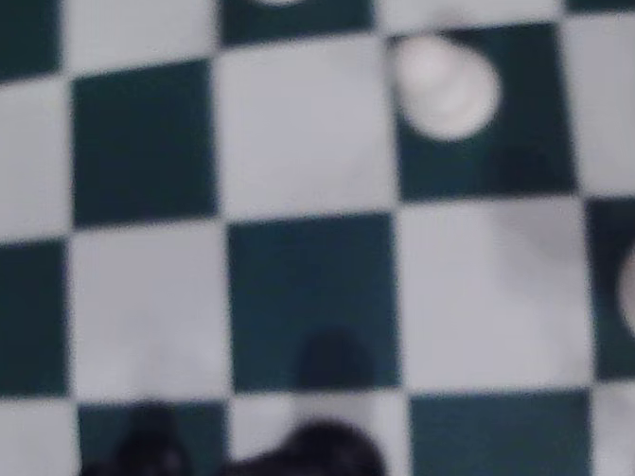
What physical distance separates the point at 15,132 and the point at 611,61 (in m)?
0.133

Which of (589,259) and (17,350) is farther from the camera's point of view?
(17,350)

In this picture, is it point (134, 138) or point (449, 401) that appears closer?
point (449, 401)

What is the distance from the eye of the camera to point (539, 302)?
0.740 feet

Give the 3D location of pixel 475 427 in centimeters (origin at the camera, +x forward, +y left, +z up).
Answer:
(22.7, -3.1, -3.7)

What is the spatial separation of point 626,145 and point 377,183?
0.166 ft

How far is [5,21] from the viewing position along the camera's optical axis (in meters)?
0.265

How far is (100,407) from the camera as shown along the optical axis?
24.9 centimetres

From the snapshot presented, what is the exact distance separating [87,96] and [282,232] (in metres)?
0.057

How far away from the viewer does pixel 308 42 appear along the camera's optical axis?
244mm

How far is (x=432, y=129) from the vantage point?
0.231 m

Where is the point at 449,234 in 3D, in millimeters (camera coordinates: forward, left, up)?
(232, -26, 1)

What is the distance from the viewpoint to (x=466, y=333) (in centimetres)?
22.9

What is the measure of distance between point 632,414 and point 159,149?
11.4cm

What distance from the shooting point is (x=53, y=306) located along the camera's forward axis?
0.834ft

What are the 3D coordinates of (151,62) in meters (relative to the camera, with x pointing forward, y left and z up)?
(0.253, 0.037, 0.039)

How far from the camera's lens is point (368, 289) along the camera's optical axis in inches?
9.25

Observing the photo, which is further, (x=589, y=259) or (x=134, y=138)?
(x=134, y=138)

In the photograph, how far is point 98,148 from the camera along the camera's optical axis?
0.835ft

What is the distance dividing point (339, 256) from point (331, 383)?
0.084 feet

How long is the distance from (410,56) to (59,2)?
0.290 feet
